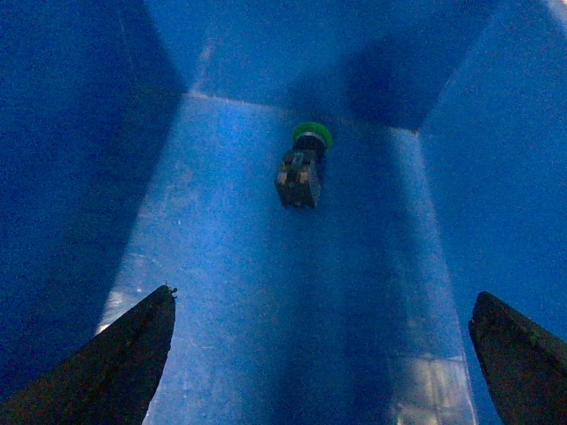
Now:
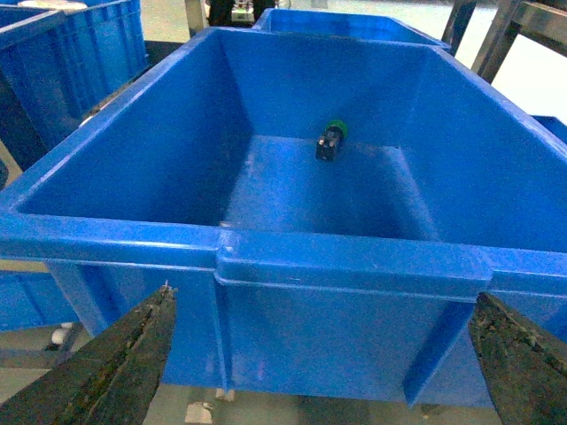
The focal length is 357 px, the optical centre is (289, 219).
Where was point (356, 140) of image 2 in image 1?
[352, 115]
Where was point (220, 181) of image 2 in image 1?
[109, 210]
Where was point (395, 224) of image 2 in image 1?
[398, 316]
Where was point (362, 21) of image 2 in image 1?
out of view
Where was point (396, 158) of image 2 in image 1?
[409, 156]
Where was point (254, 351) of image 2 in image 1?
out of view
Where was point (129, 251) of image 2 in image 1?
out of view
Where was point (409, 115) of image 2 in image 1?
[446, 86]
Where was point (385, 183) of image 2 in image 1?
[390, 216]
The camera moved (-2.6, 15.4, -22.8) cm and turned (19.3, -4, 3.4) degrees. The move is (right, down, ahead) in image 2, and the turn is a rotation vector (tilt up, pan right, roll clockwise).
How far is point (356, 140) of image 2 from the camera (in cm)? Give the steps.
In image 1: (352, 115)
Lens distortion: small
With the camera's turn undone = (352, 115) rotated by (-19.3, 4, -3.4) degrees = (373, 233)
Shift in y = 233 - 140 = 93 px
Pixels from centre = 233 - 219 = 14 px
Depth = (focal length * move down - pixels from centre * move ahead) / shift = (357 * 15.4 - 14 * (-22.8)) / 93 = (5497.8 - (-319.2)) / 93 = 5817 / 93 = 62.5 cm
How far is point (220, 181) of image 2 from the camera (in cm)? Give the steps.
In image 1: (109, 210)
Lens distortion: small
With the camera's turn undone = (109, 210) rotated by (-19.3, 4, -3.4) degrees = (134, 343)
Shift in y = 343 - 181 = 162 px
Pixels from centre = 343 - 219 = 124 px
Depth = (focal length * move down - pixels from centre * move ahead) / shift = (357 * 15.4 - 124 * (-22.8)) / 162 = (5497.8 - (-2827.2)) / 162 = 8325 / 162 = 51.4 cm
